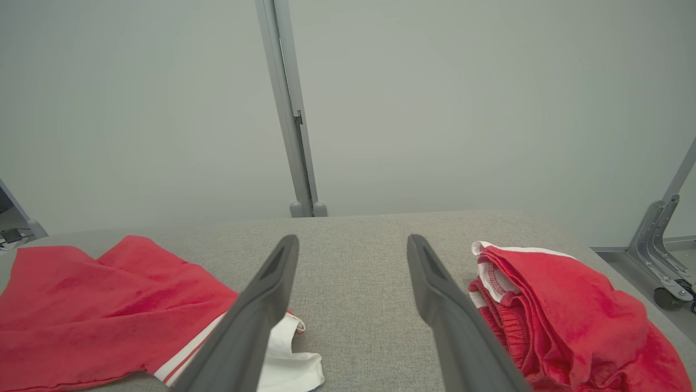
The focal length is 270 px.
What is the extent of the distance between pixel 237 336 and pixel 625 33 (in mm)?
875

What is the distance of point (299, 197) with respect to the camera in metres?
0.83

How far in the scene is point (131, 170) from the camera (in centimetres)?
79.9

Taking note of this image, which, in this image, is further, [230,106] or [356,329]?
[230,106]

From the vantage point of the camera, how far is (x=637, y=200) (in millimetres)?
712

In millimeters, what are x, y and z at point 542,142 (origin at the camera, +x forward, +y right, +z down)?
(663, 493, -190)

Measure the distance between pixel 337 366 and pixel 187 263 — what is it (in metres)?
0.25

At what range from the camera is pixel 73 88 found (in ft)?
2.22

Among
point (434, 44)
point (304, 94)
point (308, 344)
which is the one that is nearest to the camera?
point (308, 344)

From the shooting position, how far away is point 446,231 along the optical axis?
0.42 meters

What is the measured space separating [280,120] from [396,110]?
0.989ft

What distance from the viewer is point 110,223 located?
2.979 ft

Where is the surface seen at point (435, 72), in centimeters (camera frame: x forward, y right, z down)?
(60.7, 20.3, -33.4)

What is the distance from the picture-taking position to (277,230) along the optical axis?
1.530 feet

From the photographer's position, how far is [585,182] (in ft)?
2.31

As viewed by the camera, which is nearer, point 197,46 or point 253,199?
point 197,46

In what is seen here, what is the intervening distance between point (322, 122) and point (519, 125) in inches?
19.30

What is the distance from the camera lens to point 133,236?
392 millimetres

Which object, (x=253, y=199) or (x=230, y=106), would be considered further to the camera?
(x=253, y=199)

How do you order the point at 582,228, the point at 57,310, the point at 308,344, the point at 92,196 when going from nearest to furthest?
the point at 308,344 → the point at 57,310 → the point at 582,228 → the point at 92,196

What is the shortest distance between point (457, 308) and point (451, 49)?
0.67 meters

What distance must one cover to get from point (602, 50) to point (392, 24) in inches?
18.11

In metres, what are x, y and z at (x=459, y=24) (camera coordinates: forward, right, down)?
(0.555, 0.238, -0.412)
